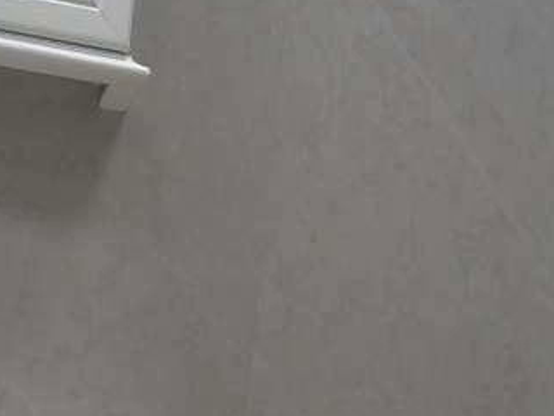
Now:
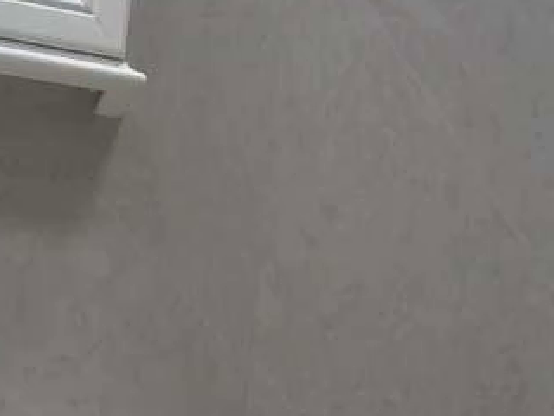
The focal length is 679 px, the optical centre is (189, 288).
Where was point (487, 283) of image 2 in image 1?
[489, 281]
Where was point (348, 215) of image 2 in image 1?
[351, 212]
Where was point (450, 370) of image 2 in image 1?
[452, 367]
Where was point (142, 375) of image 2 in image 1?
[144, 368]
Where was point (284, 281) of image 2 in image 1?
[286, 277]
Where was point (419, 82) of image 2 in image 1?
[424, 79]
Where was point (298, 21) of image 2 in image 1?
[303, 17]
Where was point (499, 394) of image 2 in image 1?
[500, 392]
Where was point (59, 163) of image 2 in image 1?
[63, 157]
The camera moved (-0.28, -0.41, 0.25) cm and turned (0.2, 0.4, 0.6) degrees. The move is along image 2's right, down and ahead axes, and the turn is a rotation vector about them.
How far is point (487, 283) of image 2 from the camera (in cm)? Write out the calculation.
Match in image 1: (489, 281)
Lens distortion: small
Without the rotation = (489, 281) rotated by (-0.2, -0.4, -0.6) degrees = (483, 280)
Disparity in x = 483 - 487 = -4 px, too small to triangulate
Depth by eye ≈ 81.3 cm
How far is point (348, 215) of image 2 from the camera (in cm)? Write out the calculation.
Match in image 1: (351, 212)
Lens distortion: small
Without the rotation = (351, 212) rotated by (-0.2, -0.4, -0.6) degrees = (345, 213)
Disparity in x = 345 - 348 = -3 px, too small to triangulate
Depth by eye ≈ 76.8 cm
